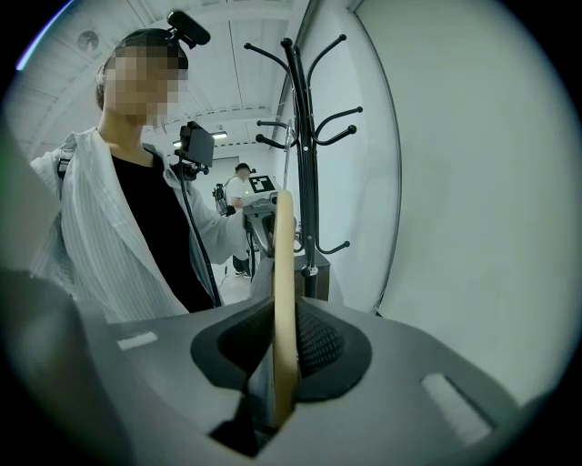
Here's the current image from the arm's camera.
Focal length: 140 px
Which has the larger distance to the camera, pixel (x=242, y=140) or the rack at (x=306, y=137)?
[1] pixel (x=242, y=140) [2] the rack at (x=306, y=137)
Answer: 1
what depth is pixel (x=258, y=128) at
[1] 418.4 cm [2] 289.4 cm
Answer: 2
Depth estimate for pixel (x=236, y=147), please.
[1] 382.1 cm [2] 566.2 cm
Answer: 1
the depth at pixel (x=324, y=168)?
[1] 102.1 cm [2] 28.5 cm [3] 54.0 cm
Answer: 1
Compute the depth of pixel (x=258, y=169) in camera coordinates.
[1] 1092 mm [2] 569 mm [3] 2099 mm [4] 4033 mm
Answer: 4
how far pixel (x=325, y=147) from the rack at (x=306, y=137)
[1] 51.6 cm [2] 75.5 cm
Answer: 2
